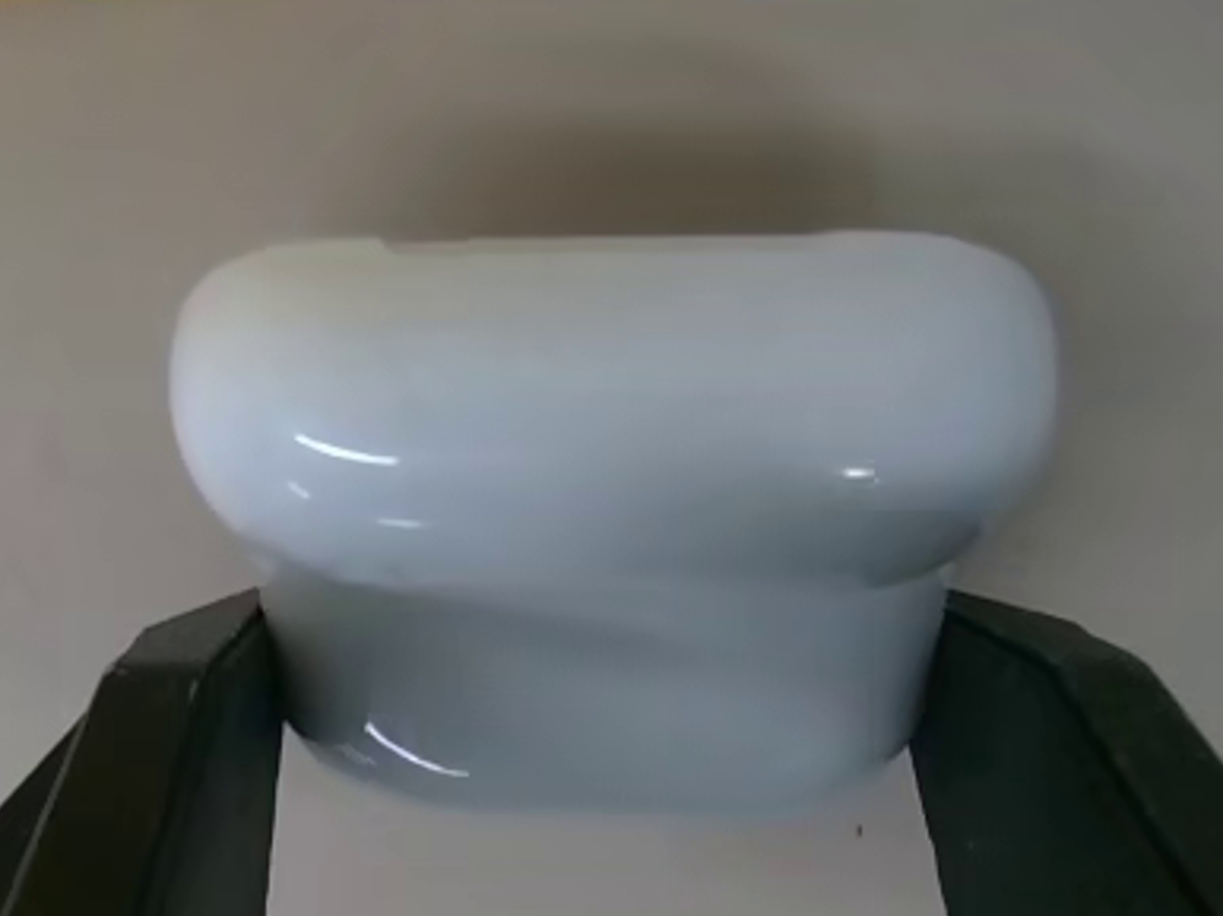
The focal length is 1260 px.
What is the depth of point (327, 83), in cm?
9.0
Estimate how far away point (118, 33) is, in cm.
9.0
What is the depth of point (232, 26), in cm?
8.9
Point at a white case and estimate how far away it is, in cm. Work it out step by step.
Position in the image: (609, 515)
Endpoints: (228, 529), (991, 518)
Span in the image = sqrt((991 - 228)^2 + (529 - 518)^2) = 763 px
Real span: about 4.7 cm
Depth = focal length * real span / span in the image = 1260 * 4.7 / 763 = 7.8 cm
